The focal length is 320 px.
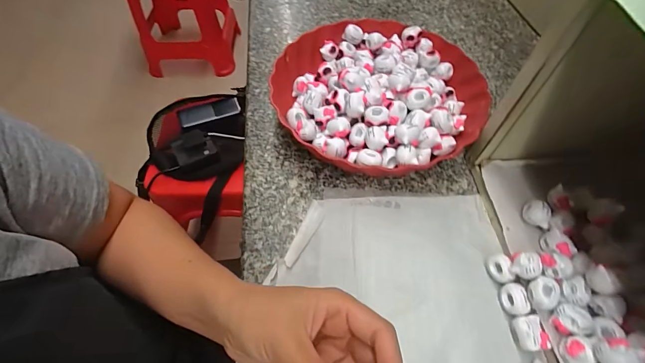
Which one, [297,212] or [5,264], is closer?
[5,264]

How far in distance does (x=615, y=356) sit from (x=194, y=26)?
2.19 metres

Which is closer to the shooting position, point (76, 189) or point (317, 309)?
point (317, 309)

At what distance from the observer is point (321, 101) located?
0.37m

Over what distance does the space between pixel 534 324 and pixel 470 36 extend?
42.1 cm

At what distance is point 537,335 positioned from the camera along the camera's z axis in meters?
0.25

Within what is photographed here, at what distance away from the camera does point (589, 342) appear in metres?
0.24

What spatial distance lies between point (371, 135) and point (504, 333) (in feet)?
0.68

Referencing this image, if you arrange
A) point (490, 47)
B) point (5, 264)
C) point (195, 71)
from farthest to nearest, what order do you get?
point (195, 71) > point (490, 47) > point (5, 264)

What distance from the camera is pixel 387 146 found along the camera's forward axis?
0.33 metres

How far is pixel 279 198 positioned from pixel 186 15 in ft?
6.38

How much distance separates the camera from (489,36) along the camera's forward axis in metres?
0.50

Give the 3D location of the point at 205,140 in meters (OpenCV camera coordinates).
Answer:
(-0.242, -0.084, 0.662)

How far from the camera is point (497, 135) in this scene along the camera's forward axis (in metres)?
0.30

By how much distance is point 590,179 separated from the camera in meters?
0.32

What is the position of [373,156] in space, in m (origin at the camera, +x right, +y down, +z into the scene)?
(0.049, -0.024, 0.311)

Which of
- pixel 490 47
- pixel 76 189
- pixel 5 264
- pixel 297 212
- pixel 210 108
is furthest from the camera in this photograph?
pixel 210 108

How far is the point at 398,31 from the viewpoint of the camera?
430 mm

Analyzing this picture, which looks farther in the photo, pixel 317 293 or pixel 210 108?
pixel 210 108

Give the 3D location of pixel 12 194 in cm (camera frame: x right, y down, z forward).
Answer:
(-18.4, 0.8, 19.1)

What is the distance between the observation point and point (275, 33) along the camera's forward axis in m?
0.51

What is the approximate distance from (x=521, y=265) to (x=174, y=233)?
0.30 m
